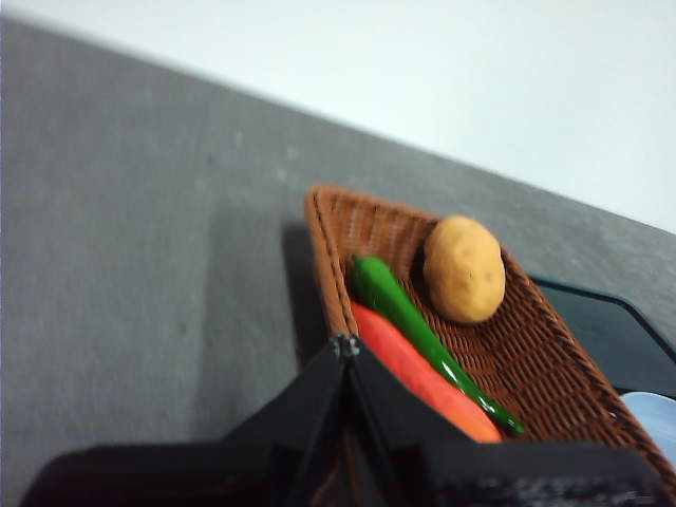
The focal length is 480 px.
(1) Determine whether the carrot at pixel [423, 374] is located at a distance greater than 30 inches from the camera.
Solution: no
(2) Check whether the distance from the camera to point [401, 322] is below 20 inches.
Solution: yes
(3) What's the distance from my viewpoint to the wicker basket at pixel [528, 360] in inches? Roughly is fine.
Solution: 14
